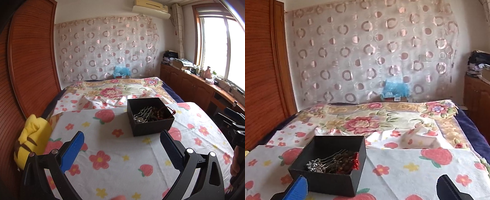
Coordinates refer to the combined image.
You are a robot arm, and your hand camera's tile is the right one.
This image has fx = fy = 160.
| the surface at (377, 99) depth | 87.8 in |
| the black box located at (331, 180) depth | 9.5 in |
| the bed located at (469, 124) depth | 39.2 in |
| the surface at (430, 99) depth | 81.6 in |
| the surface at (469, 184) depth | 9.1 in |
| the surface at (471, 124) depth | 39.1 in |
